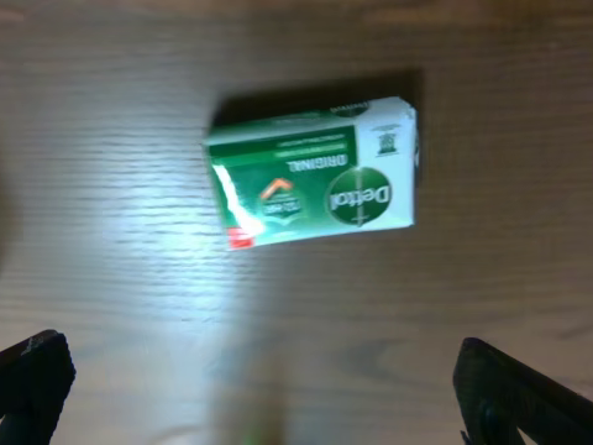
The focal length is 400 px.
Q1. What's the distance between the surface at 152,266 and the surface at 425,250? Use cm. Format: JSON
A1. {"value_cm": 15.3}

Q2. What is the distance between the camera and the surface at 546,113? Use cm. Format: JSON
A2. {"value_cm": 19.6}

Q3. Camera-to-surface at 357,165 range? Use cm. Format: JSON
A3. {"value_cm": 17.1}

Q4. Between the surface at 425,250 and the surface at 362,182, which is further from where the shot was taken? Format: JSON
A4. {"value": "surface at 425,250"}

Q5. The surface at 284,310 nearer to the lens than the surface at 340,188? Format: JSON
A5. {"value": false}

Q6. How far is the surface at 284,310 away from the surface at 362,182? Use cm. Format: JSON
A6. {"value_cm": 10.6}

